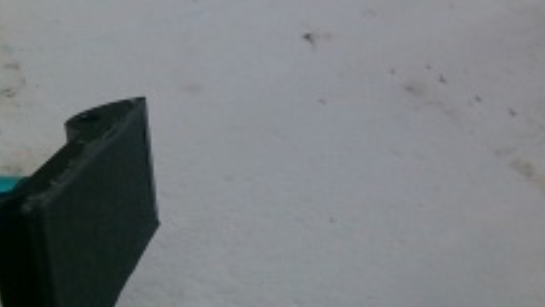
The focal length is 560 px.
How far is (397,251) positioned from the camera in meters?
0.159

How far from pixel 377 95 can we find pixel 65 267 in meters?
0.160

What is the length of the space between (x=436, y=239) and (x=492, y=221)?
2.1cm

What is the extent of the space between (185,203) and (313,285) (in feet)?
0.148

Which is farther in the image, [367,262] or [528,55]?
[528,55]

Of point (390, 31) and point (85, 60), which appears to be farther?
point (390, 31)

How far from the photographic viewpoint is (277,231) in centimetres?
16.1

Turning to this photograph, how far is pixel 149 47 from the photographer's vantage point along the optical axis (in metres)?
0.223

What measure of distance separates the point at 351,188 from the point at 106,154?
4.16 inches

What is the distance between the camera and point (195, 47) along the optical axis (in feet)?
0.742

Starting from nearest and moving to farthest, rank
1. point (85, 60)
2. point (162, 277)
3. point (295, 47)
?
1. point (162, 277)
2. point (85, 60)
3. point (295, 47)

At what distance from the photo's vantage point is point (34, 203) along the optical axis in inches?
2.65

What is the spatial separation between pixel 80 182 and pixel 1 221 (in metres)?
0.012

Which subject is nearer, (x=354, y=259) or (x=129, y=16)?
(x=354, y=259)

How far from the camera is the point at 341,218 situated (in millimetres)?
166

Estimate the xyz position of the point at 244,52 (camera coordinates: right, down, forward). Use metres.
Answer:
(-0.011, -0.041, 0.226)

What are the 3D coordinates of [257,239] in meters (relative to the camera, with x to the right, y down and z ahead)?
(-0.004, 0.024, 0.158)

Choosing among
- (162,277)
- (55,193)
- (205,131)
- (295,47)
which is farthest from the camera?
(295,47)

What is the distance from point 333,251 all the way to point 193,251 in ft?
0.127

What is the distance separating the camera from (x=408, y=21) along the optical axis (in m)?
0.258

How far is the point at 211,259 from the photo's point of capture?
0.152m

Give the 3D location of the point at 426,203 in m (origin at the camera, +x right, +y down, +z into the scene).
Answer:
(0.049, 0.016, 0.174)

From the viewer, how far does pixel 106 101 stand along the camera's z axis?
7.73 inches
